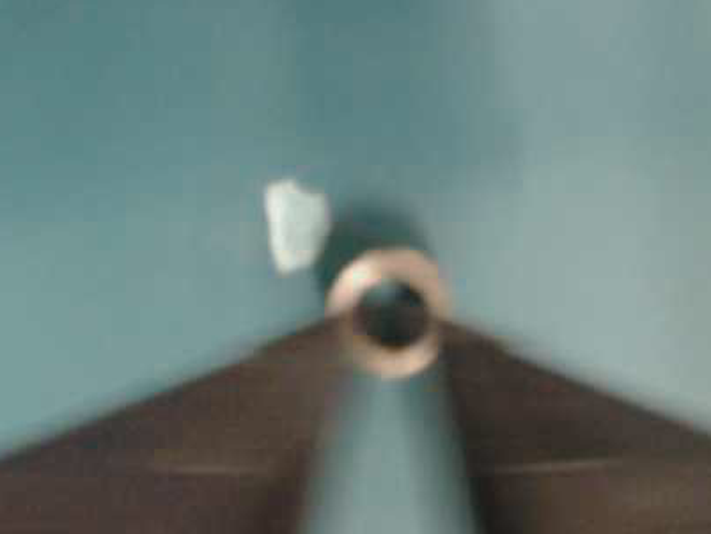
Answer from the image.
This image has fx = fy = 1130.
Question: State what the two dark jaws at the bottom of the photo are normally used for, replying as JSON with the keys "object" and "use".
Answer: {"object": "two dark jaws", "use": "gripping and holding objects"}

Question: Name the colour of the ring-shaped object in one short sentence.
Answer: The ring is a coppery, pinkish-orange colour.

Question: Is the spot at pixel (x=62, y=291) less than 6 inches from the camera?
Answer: no

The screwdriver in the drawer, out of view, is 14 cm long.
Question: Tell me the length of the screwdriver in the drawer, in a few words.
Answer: 14 cm long

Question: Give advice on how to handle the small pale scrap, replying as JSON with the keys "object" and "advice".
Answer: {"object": "small pale scrap", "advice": "Pick it up gently by its edges, using a light pinch so it isn't crushed or bent."}

